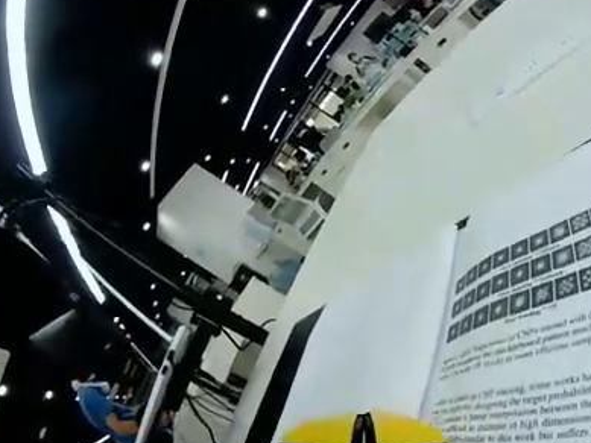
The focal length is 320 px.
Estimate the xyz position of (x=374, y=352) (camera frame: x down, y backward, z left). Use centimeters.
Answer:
(8.0, -17.9, -4.7)

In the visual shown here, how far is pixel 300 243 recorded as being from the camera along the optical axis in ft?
11.537

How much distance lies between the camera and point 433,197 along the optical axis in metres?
0.255

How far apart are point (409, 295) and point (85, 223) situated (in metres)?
0.627

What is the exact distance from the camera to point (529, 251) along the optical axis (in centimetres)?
10.5

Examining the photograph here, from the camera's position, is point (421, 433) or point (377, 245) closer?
point (421, 433)

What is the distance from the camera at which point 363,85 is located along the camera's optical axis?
4777mm

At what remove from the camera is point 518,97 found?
211 mm

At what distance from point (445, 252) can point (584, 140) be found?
105 millimetres

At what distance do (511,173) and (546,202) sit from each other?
0.062 metres

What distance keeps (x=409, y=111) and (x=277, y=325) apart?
523 millimetres

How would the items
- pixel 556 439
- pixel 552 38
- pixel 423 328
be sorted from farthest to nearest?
1. pixel 552 38
2. pixel 423 328
3. pixel 556 439

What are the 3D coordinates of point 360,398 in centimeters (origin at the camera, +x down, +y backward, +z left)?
(10.0, -16.0, -3.5)

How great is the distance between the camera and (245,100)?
5.134 metres

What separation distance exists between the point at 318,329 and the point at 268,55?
522.6cm

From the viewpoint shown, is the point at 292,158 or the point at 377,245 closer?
the point at 377,245

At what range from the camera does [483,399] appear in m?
0.082

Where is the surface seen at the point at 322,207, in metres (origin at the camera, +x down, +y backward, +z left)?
(-0.143, -3.163, -0.266)

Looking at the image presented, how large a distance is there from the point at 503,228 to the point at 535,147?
0.235 ft

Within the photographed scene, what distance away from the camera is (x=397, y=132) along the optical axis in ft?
2.016

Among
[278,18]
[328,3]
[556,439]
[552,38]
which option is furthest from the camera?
[328,3]

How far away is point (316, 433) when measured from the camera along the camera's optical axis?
8.3cm

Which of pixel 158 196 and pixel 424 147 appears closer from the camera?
pixel 424 147
